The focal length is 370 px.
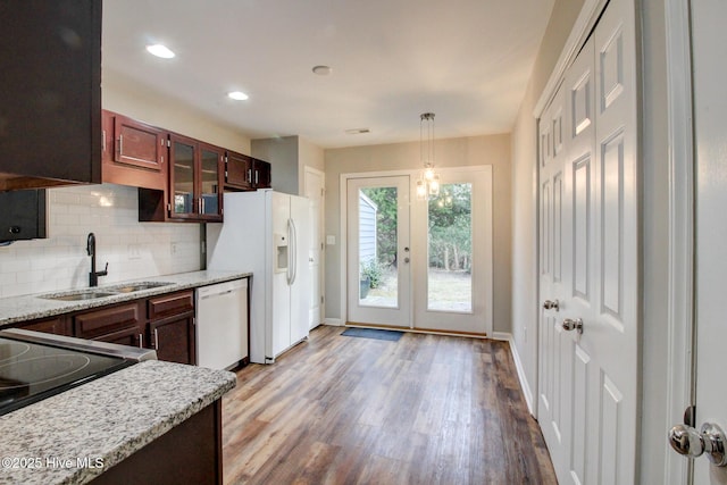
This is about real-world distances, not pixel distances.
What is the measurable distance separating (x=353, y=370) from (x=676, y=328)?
2919mm

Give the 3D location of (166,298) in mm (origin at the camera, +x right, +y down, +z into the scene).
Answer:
(-1488, 420, 2766)

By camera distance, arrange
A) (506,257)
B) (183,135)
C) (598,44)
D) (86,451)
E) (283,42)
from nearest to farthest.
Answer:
(86,451), (598,44), (283,42), (183,135), (506,257)

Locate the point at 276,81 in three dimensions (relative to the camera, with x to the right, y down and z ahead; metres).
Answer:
(-0.68, -1.27, 2.88)

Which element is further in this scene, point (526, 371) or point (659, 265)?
point (526, 371)

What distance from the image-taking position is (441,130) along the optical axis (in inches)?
165

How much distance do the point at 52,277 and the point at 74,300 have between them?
1.19 ft

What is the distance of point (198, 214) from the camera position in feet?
11.3

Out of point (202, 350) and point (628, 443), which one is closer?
point (628, 443)

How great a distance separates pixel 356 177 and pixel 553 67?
3.14 meters

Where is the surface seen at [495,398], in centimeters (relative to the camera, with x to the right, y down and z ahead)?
(103, 121, 284)

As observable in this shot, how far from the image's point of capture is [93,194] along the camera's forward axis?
2.87 meters

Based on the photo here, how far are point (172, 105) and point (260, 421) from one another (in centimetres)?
283

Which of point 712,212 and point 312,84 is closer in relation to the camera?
point 712,212

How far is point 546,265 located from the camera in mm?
2225

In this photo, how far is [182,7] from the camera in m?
1.93

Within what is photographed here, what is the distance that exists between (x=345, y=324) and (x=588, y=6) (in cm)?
432

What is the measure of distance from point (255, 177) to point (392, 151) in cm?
177

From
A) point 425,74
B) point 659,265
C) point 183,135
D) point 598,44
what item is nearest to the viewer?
point 659,265

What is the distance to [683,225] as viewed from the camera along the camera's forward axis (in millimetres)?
753

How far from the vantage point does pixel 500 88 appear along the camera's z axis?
3.03 metres

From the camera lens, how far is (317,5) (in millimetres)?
1930

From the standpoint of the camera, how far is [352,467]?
202 centimetres
